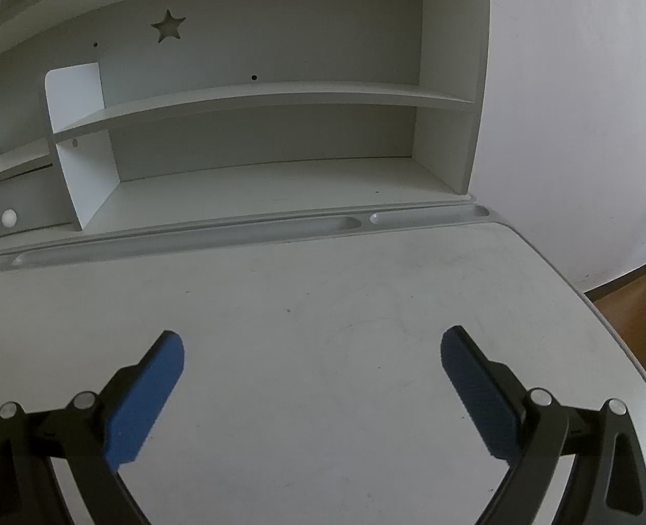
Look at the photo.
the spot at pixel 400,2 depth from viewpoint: 33.3 cm
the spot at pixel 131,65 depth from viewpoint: 31.7 cm
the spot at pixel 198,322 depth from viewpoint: 22.1 cm
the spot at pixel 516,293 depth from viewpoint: 25.1 cm
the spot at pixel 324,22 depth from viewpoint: 34.1 cm
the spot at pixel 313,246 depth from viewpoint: 29.9 cm
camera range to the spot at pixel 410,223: 33.5 cm
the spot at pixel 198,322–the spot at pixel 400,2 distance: 48.2 cm
